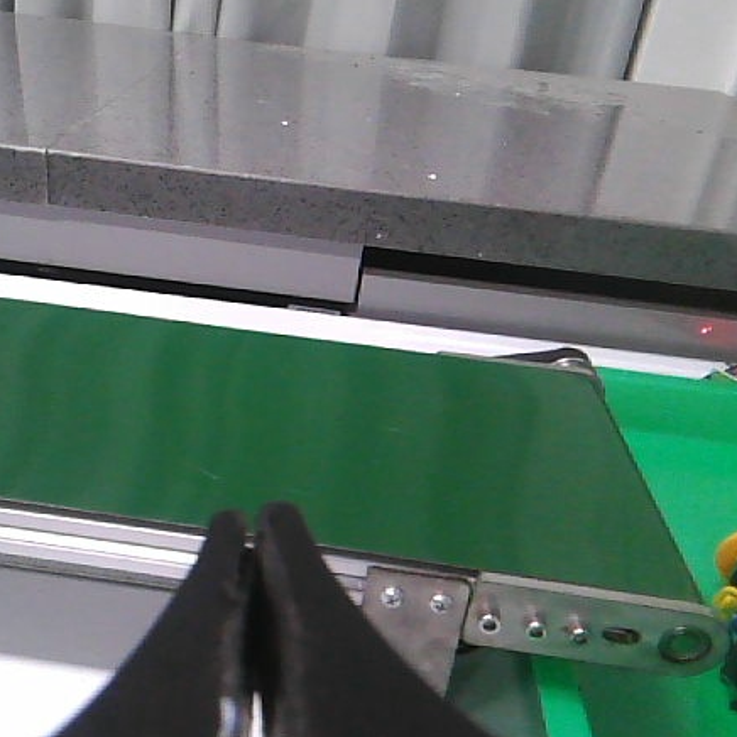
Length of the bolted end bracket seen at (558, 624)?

approx. 8.1 cm

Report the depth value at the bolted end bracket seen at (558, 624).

approx. 27.0 cm

